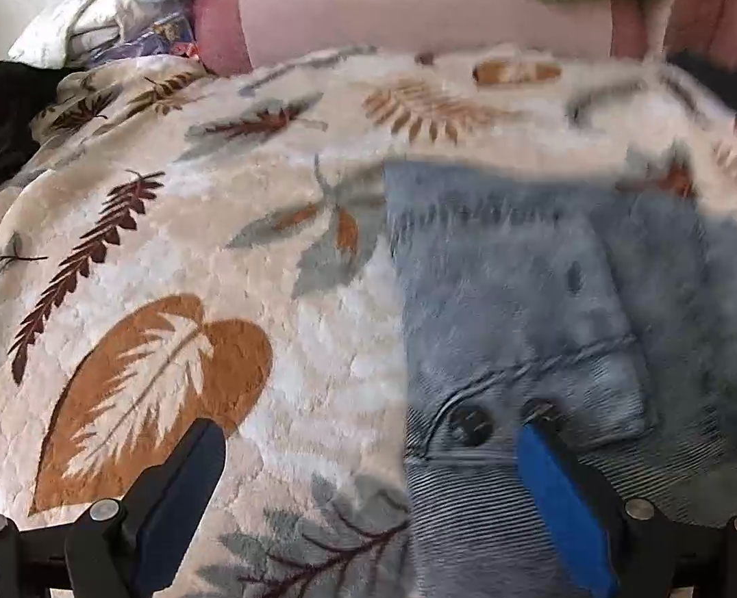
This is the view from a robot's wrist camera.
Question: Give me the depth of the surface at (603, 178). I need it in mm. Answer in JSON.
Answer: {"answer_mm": 290}

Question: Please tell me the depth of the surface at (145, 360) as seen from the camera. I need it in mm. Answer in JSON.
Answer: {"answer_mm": 200}

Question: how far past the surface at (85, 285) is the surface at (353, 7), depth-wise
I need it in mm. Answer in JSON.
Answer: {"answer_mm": 278}

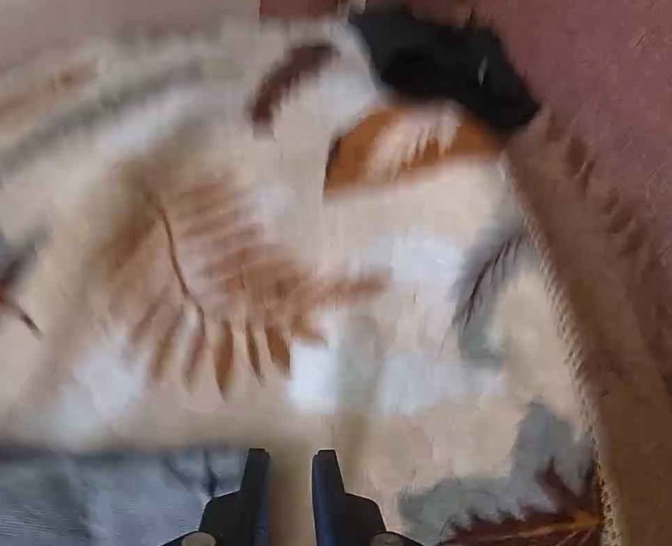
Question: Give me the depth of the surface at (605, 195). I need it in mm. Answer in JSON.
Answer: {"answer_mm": 290}

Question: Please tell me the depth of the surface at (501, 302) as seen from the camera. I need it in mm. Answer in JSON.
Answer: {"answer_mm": 232}

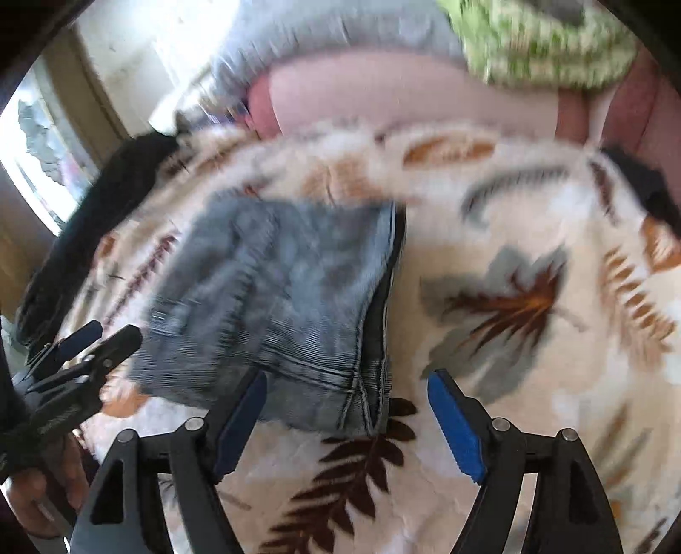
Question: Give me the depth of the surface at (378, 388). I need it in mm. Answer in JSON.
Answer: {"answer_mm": 149}

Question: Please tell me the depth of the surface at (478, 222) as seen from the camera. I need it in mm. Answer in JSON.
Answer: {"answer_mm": 232}

